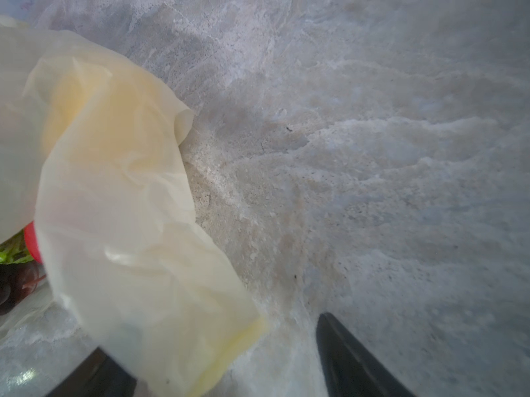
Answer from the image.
**Is the tool tip left of the bumpy green ball near (5, 252)?
[a] Yes
[b] No**
b

**Going 2 inches along the direction the fingers point: short of the bumpy green ball near (5, 252) still?
[a] No
[b] Yes**
b

